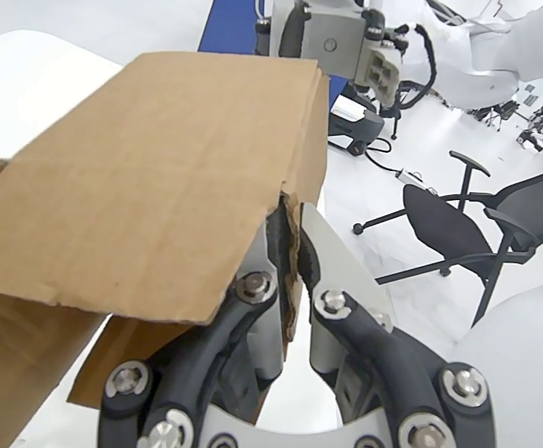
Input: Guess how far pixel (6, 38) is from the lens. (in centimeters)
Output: ~55.1 cm
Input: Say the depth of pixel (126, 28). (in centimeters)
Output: ~272.6 cm
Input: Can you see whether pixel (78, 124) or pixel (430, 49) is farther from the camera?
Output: Pixel (430, 49)
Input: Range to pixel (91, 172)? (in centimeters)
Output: ~10.5 cm
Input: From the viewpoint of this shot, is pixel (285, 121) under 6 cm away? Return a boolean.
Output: False
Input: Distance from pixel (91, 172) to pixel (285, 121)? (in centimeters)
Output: ~6.4 cm
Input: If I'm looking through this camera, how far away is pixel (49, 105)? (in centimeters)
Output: ~48.3 cm
